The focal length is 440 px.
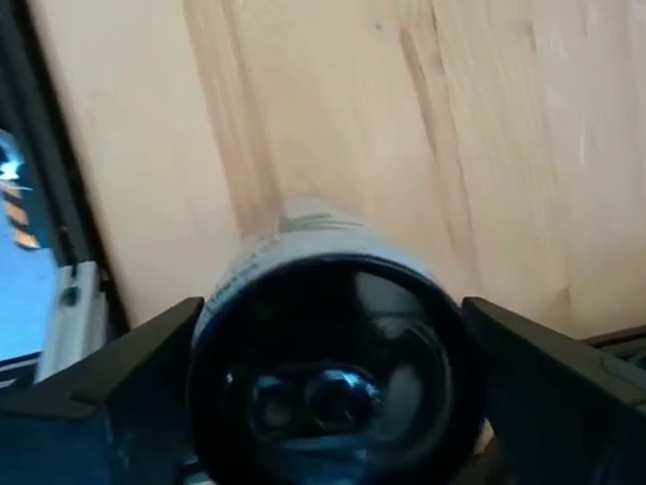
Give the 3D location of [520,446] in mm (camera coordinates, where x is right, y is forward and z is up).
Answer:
(40, 90, -41)

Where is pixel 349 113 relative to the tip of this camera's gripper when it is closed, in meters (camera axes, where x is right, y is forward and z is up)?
(0.008, 0.111, 0.083)

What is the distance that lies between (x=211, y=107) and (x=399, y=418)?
0.588 ft

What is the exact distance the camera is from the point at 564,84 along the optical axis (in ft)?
0.739

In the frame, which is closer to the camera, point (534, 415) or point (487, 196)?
point (534, 415)

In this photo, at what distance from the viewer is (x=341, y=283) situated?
0.081m

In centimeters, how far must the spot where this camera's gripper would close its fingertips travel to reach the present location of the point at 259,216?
12.6

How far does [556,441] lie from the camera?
0.078 metres

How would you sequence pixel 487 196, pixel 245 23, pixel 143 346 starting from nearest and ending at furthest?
pixel 143 346 → pixel 245 23 → pixel 487 196

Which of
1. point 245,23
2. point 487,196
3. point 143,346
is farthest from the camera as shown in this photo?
point 487,196

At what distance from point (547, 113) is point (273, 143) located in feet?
0.460

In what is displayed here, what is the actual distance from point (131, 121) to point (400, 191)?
141 mm

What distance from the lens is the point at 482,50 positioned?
22.0cm

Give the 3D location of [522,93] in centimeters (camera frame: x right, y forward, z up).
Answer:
(10.1, 22.5, 7.5)

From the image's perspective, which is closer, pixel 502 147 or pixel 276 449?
pixel 276 449

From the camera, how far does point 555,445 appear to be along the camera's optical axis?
7.9 cm

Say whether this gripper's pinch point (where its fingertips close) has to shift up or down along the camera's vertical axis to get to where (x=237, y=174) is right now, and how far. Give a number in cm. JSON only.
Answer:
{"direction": "up", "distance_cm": 5.3}

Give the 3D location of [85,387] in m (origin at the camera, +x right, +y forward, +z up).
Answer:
(-0.033, 0.059, -0.020)

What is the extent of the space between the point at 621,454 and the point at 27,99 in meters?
0.257

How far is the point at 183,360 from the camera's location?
0.266 feet

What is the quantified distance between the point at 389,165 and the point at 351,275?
0.154m

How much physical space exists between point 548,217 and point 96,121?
239 mm

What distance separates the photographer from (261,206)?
0.738ft

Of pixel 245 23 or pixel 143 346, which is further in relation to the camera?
pixel 245 23

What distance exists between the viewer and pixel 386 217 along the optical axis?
23.0 centimetres

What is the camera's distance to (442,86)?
0.221m

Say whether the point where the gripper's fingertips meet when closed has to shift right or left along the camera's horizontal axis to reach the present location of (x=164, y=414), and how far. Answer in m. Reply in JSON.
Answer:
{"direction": "left", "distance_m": 0.032}
